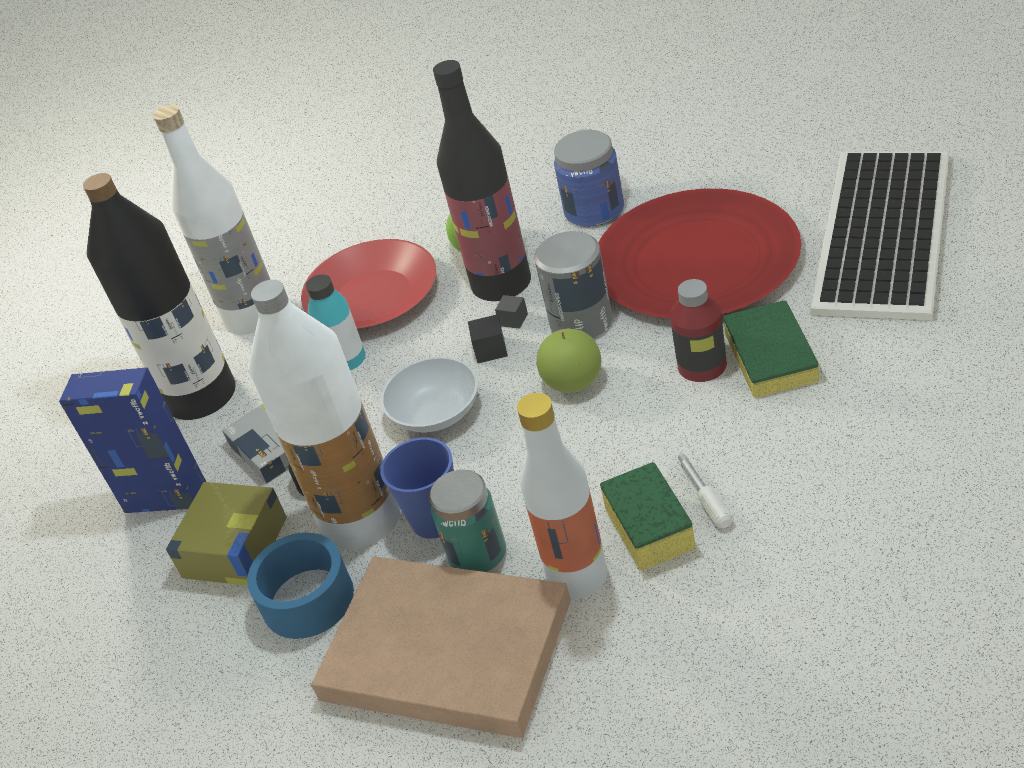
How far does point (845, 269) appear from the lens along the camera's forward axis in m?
1.518

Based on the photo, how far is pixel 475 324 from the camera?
5.052 feet

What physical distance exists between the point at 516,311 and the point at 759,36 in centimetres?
67.4

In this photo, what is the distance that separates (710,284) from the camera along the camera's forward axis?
156.1 cm

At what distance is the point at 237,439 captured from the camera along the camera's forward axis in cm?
149.1

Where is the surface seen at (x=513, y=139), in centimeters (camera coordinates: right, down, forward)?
(0.2, -34.3, 187.5)

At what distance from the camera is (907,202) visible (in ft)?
5.181

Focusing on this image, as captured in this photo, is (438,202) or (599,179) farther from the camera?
(438,202)

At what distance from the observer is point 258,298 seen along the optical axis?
3.904 ft

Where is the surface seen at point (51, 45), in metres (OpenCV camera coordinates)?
(-0.824, -0.605, 2.390)

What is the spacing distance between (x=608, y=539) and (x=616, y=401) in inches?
7.62

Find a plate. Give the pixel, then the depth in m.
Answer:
(699, 246), 1.615 m

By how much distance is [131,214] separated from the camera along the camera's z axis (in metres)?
1.413

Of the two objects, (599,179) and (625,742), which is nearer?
(625,742)

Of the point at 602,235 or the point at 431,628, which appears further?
the point at 602,235

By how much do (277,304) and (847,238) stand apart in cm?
71.0

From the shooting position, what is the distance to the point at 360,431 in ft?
4.245

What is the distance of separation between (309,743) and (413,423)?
1.312 feet
